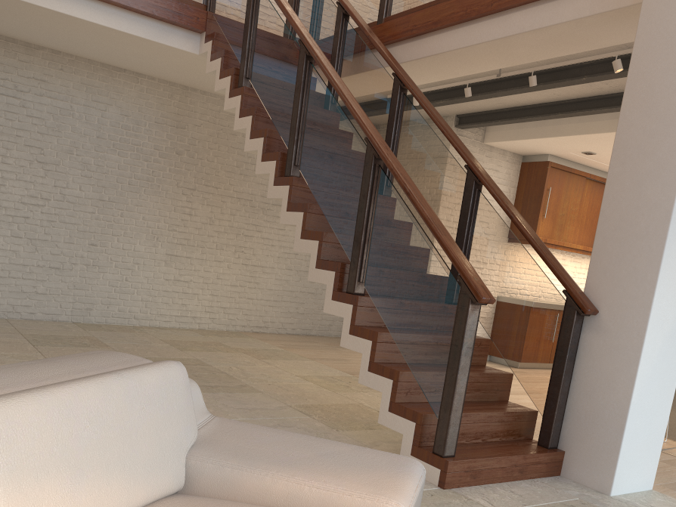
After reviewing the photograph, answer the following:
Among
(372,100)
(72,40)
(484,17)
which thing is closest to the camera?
(484,17)

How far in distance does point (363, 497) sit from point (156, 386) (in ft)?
2.22

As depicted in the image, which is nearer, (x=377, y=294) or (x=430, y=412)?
(x=430, y=412)

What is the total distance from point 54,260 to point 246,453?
20.2 feet

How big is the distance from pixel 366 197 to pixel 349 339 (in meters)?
0.90

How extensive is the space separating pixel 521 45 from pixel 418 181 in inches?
48.0

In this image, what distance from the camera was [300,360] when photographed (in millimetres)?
7009

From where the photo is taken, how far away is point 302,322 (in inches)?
366

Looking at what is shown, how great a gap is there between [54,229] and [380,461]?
634 centimetres

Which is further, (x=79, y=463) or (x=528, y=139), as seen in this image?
(x=528, y=139)

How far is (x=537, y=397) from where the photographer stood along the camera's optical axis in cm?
410

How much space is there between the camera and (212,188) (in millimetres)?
8415

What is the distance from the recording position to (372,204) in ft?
14.0

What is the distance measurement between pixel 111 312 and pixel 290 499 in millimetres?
6461

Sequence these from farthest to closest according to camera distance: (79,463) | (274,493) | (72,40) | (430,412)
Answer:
(72,40), (430,412), (274,493), (79,463)

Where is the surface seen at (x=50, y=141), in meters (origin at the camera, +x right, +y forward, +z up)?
(-3.08, 7.35, 1.17)

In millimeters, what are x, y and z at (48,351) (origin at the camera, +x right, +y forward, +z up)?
(-2522, 5647, -845)

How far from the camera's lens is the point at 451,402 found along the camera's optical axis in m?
3.43

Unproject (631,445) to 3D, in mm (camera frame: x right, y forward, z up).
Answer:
(1705, 3707, -1102)

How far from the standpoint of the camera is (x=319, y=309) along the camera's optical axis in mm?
9432

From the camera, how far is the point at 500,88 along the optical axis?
22.3 feet

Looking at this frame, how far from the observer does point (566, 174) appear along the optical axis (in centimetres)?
913

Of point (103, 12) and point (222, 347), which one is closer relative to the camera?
point (103, 12)
